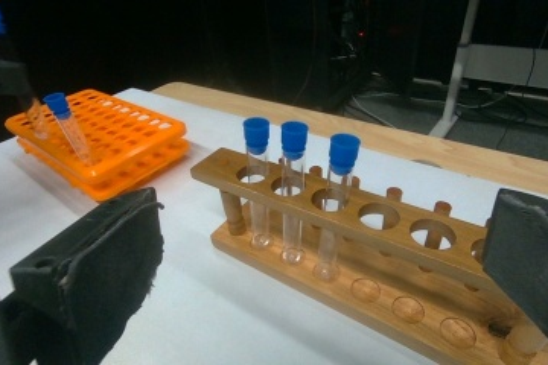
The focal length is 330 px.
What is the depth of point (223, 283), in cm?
26.1
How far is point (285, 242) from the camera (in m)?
0.247
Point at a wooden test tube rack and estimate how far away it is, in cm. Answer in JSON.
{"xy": [411, 288], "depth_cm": 22.7}
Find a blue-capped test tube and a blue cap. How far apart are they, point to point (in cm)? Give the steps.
Blue-capped test tube: at (344, 142), depth ≈ 17.6 cm
Blue cap: at (293, 128), depth ≈ 19.4 cm
Offset in the image plane ≈ 2.9 cm
Depth offset = 19.4 - 17.6 = 1.8 cm
Total distance = √(offset in the image plane² + depth offset²) = √(2.9² + 1.8²) = 3.4 cm
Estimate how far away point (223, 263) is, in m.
0.277
